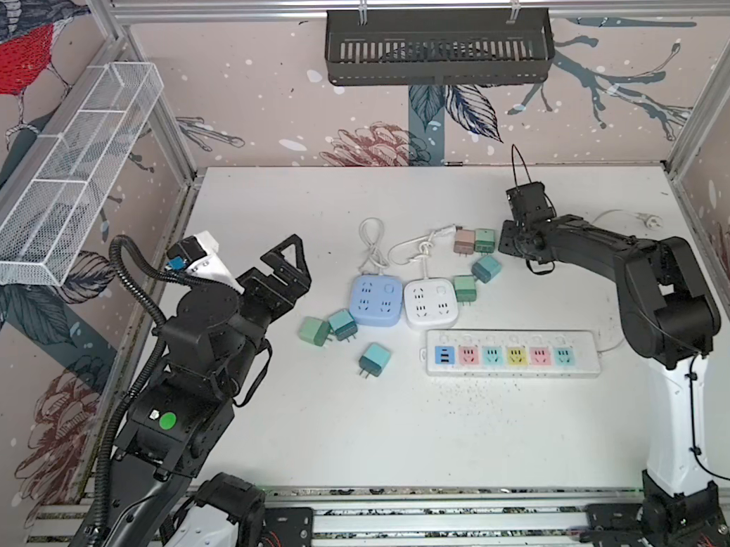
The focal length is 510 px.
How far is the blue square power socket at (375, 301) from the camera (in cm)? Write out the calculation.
True span ≈ 10.7 cm
Opposite edges: (375, 273), (375, 329)
Apparent span = 329 − 273 = 56 px
Depth = focal length × true span / apparent span = 510 × 10.7 / 56 = 97.4 cm
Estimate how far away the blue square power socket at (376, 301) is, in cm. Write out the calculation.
True span ≈ 10.3 cm
Opposite edges: (349, 301), (403, 301)
Apparent span = 403 − 349 = 54 px
Depth = focal length × true span / apparent span = 510 × 10.3 / 54 = 97.3 cm
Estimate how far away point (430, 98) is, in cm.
114.6
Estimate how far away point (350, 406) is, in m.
0.884
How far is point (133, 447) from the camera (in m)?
0.469
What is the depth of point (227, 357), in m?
0.510
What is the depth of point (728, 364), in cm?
93.9
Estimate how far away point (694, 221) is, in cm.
118.9
